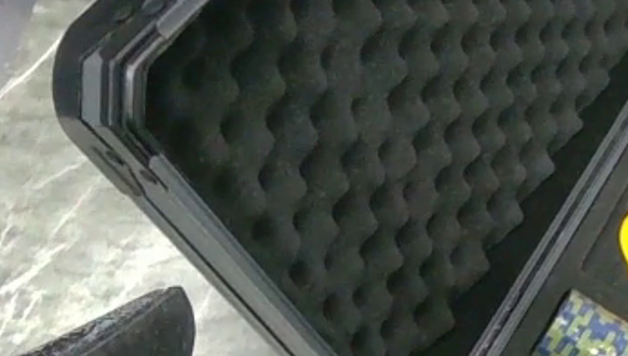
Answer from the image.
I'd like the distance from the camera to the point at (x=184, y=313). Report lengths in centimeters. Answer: 15.5 centimeters
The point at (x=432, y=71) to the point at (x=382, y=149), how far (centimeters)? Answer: 4.1 centimeters
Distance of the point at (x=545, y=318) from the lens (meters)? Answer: 0.353 meters
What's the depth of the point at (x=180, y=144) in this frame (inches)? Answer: 9.9 inches
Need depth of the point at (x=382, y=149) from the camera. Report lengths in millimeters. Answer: 316 millimeters
